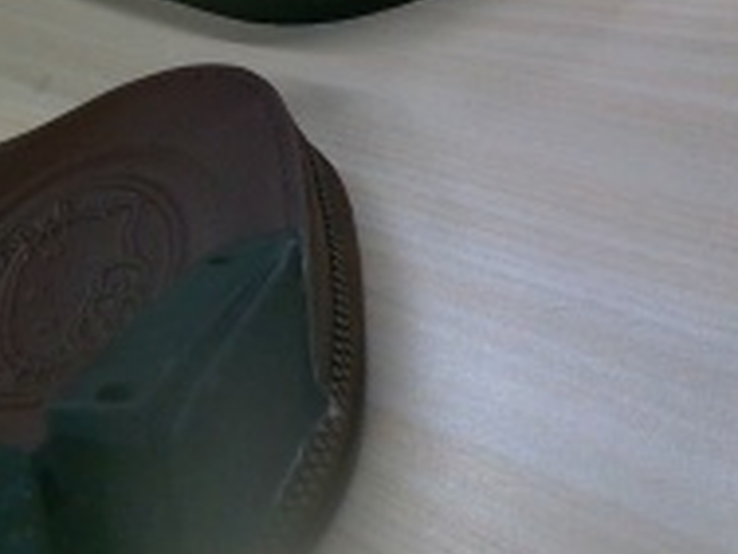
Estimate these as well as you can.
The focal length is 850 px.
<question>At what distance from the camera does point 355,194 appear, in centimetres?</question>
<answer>I'd say 18.9 centimetres.</answer>
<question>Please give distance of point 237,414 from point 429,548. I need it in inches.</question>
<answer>Roughly 3.0 inches.</answer>
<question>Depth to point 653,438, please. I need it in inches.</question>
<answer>About 5.5 inches.</answer>
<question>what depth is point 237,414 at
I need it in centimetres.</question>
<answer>Maybe 8.2 centimetres.</answer>
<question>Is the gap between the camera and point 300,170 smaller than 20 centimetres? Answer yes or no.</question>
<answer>yes</answer>
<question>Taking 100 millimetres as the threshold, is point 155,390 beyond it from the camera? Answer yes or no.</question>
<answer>no</answer>
